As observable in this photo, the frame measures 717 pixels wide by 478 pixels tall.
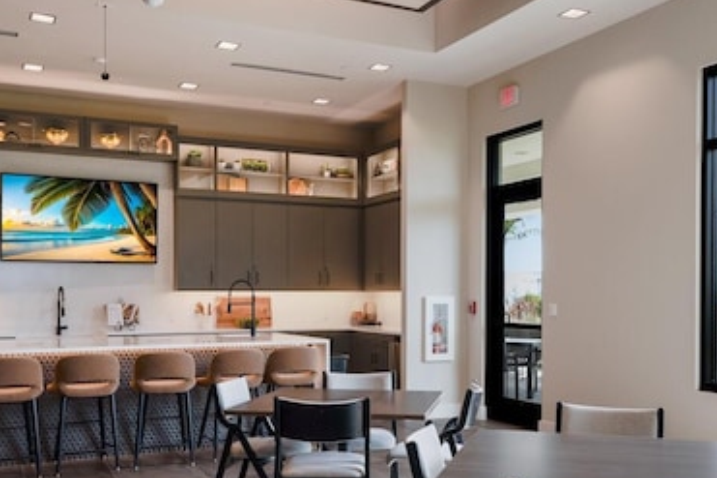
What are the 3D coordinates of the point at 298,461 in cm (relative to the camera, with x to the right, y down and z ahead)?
(-32, 118, 405)

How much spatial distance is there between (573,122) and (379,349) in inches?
134

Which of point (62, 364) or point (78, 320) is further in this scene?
point (78, 320)

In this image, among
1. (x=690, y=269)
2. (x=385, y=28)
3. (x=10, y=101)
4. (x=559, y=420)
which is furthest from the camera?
(x=10, y=101)

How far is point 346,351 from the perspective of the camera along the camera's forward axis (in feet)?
31.4

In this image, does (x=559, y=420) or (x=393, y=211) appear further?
(x=393, y=211)

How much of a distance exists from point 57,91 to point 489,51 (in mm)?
4861

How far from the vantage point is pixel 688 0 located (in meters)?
5.87

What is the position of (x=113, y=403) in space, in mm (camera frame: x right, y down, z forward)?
(-1922, 1292, 6085)

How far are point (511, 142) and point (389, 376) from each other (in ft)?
12.7

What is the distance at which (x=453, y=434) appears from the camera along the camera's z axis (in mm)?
4086

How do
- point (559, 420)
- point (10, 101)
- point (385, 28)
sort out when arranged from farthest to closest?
point (10, 101)
point (385, 28)
point (559, 420)

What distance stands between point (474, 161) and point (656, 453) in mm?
5703

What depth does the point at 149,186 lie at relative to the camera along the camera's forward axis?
926 cm

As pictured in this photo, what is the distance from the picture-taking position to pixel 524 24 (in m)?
6.55

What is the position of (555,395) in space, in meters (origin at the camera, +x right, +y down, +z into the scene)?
(1.83, 1.45, 7.06)

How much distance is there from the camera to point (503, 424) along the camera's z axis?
786cm

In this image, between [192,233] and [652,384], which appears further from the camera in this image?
[192,233]

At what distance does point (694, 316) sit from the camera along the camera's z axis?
5.67 metres

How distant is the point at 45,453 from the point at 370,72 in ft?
15.1

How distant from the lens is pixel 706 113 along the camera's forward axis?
577 cm

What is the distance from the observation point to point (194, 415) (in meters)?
6.59

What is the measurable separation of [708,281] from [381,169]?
193 inches
